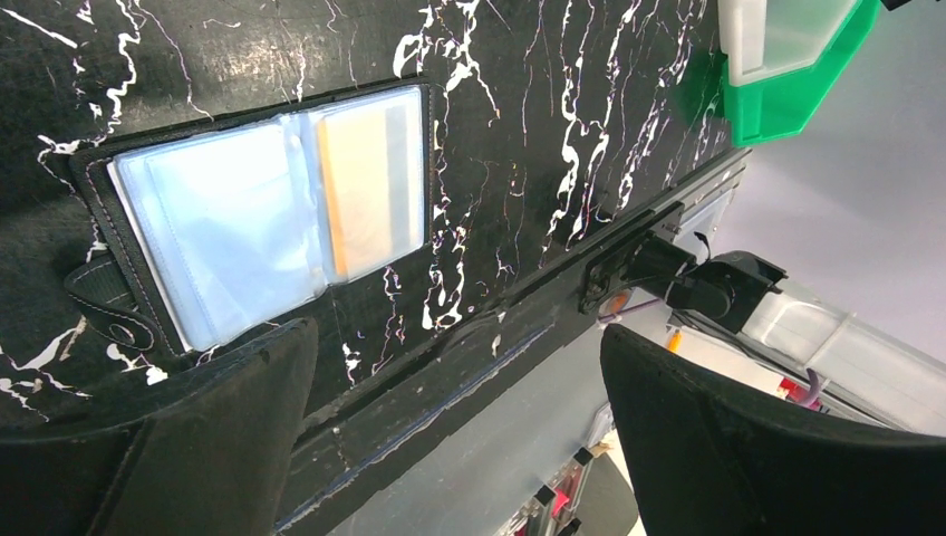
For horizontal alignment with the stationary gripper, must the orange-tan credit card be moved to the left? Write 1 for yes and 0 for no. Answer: 0
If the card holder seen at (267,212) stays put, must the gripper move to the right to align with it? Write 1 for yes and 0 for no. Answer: 0
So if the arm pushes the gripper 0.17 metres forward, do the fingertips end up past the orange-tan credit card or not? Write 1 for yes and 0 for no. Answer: 1
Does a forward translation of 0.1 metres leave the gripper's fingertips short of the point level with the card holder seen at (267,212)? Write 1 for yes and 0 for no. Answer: 0
